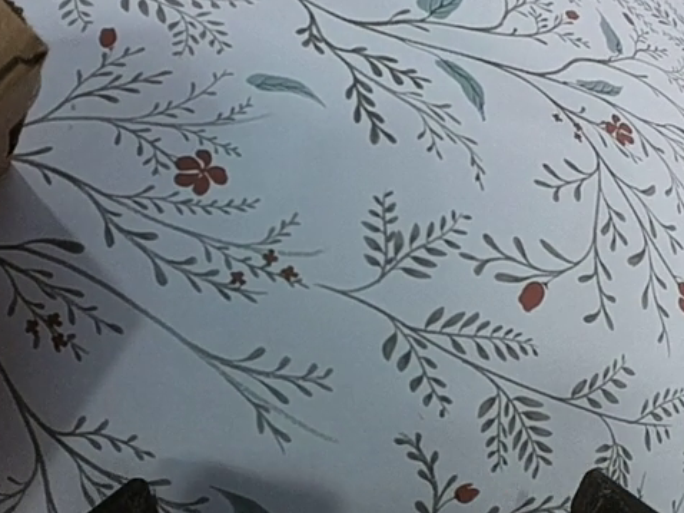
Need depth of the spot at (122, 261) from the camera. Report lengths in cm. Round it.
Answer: approx. 12 cm
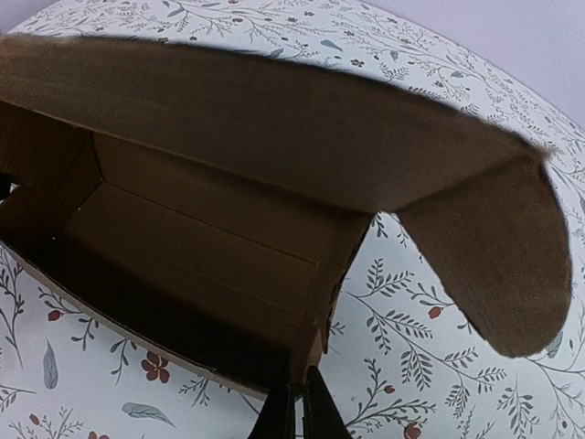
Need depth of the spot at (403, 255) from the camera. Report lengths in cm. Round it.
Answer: approx. 21 cm
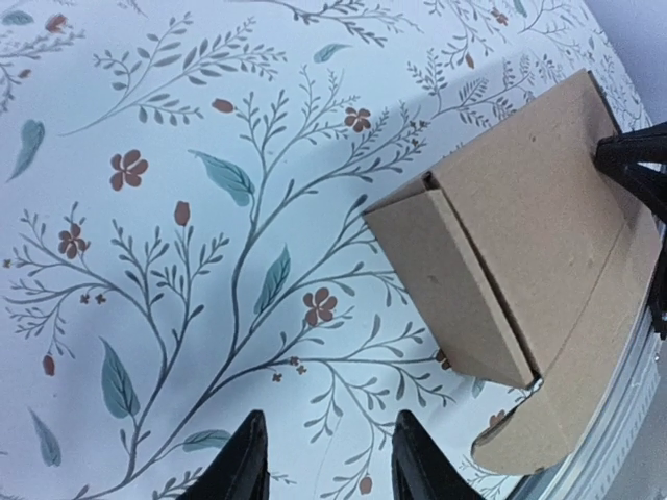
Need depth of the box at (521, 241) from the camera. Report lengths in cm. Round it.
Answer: approx. 12 cm
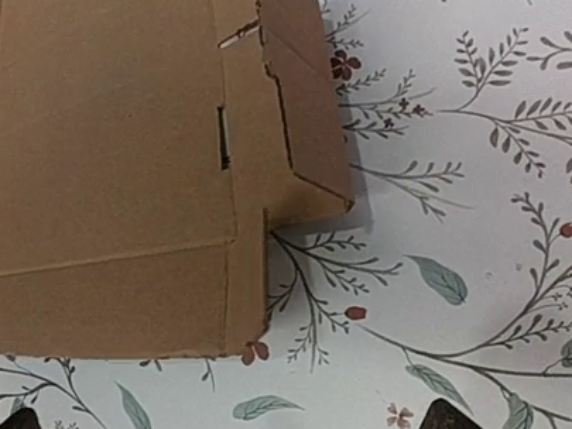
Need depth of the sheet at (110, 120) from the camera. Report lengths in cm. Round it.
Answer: approx. 23 cm
